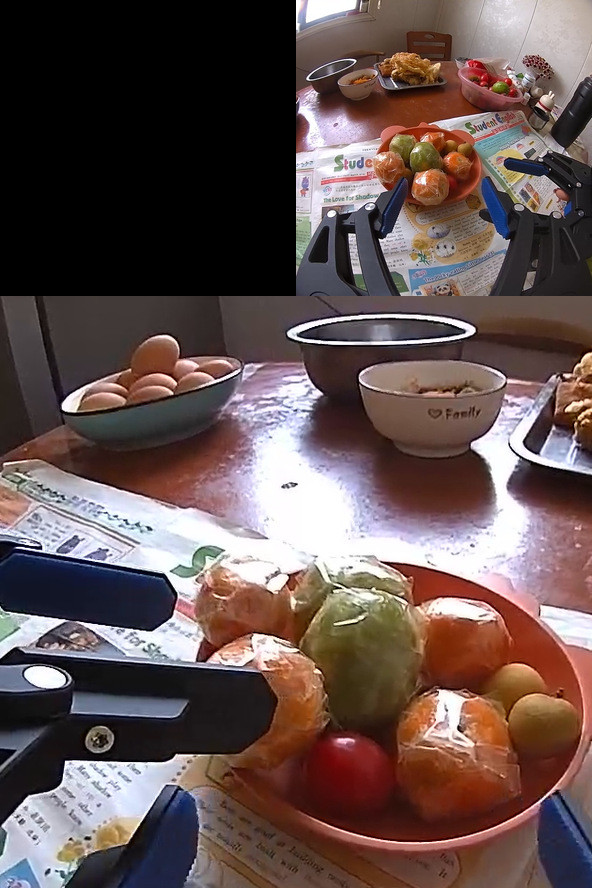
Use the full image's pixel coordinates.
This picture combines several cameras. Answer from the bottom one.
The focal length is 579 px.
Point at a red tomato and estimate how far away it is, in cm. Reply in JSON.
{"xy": [350, 769], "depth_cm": 17.8}
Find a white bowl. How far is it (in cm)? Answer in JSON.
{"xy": [429, 404], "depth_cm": 37.3}
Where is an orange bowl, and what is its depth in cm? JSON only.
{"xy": [563, 729], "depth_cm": 18.0}
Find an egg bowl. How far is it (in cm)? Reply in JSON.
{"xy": [151, 395], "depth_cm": 45.0}
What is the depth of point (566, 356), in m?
1.063
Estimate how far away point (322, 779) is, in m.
0.178
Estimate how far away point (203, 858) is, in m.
0.184
